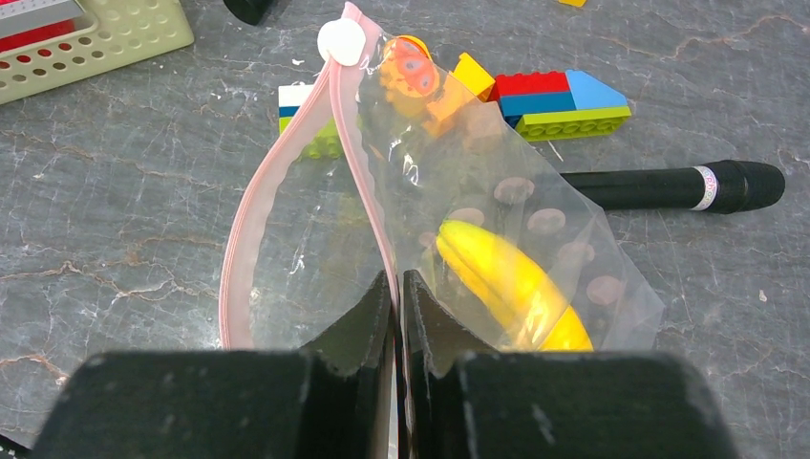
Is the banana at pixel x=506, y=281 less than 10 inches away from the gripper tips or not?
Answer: Yep
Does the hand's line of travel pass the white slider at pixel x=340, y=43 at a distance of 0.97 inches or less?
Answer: Nope
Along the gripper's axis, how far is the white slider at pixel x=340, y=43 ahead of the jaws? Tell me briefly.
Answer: Looks like 2.3 inches.
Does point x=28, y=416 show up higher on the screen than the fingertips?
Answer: Nope.
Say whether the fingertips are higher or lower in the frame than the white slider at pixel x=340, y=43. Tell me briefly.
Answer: In the frame, the fingertips appear lower than the white slider at pixel x=340, y=43.
